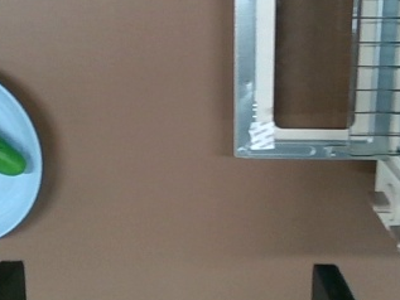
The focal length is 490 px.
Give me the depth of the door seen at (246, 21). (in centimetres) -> Maybe 48.3 centimetres.
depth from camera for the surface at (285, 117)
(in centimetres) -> It's 55.3 centimetres away.
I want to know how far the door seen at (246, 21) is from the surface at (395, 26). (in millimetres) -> roughly 149 millimetres
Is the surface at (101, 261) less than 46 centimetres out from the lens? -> no
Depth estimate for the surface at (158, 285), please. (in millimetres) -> Depth: 627 millimetres.
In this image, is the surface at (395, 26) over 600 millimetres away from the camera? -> no
